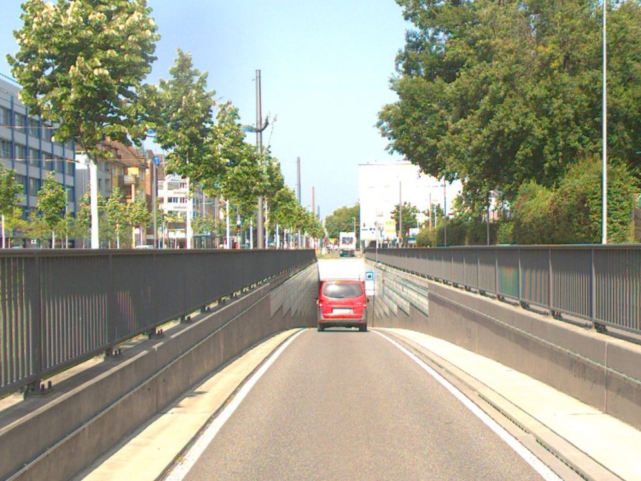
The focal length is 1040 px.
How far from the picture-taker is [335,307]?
3809cm

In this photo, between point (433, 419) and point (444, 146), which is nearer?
point (433, 419)

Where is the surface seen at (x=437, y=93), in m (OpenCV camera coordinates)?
(8.01, -9.54, 70.76)

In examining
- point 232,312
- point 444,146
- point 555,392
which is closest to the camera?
point 555,392

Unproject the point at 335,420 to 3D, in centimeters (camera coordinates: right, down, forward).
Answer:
(16, 178, 1075)

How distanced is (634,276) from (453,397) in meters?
3.00

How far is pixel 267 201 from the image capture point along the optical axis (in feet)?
184

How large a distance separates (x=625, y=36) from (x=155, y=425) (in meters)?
50.1

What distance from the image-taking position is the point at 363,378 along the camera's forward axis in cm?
1550

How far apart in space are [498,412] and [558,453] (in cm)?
267

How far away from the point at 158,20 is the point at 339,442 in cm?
877

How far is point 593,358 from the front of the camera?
1173cm

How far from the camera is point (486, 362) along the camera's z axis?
17861 mm

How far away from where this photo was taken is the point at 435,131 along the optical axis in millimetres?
72662

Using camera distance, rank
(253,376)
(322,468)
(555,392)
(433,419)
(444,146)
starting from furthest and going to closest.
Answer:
1. (444,146)
2. (253,376)
3. (555,392)
4. (433,419)
5. (322,468)

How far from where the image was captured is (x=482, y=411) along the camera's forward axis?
37.5ft

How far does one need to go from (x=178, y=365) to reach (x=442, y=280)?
17.8 m

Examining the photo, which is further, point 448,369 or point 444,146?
point 444,146

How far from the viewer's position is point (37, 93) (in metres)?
15.5

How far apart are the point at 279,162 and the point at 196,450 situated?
47530mm

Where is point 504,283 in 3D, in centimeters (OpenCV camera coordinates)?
(345, 77, 1938)

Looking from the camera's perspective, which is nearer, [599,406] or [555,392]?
[599,406]

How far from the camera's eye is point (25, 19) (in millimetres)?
15673
